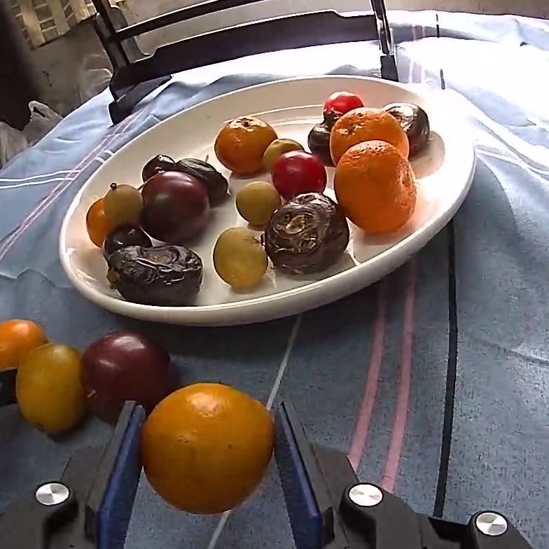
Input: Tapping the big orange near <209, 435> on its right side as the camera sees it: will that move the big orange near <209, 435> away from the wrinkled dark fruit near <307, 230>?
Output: yes
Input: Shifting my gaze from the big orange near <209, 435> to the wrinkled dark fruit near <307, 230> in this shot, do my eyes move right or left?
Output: right
